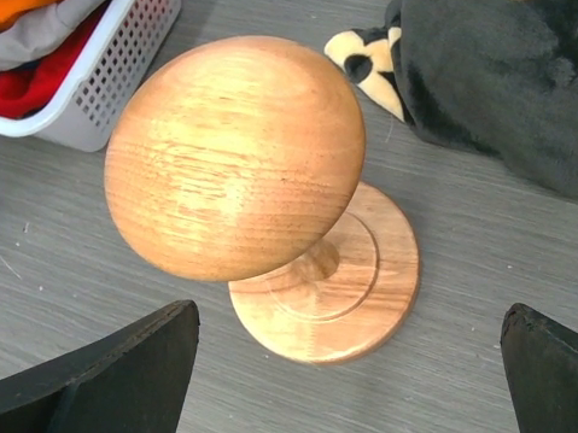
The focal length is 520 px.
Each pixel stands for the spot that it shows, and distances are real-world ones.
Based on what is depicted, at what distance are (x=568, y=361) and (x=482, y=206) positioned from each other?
1.124ft

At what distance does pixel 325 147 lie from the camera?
218 mm

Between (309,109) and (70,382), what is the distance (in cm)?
15.7

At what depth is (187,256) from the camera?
220mm

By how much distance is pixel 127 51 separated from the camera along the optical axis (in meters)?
0.509

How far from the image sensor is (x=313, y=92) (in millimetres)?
227

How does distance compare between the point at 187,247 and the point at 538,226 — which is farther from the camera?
the point at 538,226

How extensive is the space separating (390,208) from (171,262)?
0.769 ft

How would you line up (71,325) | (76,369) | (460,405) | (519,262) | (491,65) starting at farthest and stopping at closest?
(71,325), (519,262), (460,405), (491,65), (76,369)

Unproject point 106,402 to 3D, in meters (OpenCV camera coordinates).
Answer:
(-0.033, 0.035, 0.099)

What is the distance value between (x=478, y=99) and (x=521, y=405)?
286 mm

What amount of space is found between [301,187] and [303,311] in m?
0.203

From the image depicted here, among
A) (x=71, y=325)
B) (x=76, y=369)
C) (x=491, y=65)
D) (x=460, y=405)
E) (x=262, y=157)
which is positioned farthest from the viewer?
(x=71, y=325)

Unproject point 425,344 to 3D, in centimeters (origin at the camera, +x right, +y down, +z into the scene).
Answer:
(10.6, 9.9, 38.9)

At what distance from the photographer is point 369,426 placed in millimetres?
377

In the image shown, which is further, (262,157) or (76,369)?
(262,157)

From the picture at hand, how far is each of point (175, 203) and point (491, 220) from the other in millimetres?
287

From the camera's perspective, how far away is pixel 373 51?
472 mm

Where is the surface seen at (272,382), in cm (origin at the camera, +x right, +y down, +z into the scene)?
(-1.2, 13.2, 41.0)

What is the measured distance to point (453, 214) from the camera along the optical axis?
42.3 cm

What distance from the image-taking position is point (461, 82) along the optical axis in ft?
1.213

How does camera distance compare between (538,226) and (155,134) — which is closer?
(155,134)

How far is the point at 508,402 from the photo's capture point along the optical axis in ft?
1.169
